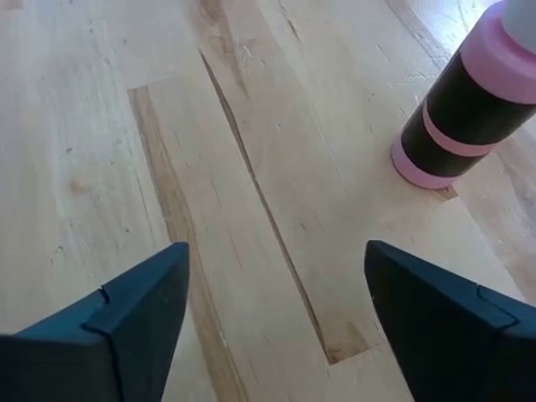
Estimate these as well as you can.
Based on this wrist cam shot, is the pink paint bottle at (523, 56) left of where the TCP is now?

no

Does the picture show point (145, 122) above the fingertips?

yes

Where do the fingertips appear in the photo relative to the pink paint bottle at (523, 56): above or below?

below

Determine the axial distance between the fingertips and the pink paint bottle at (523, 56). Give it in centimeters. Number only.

1.4

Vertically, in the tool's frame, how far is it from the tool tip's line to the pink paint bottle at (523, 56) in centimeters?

5.8 up

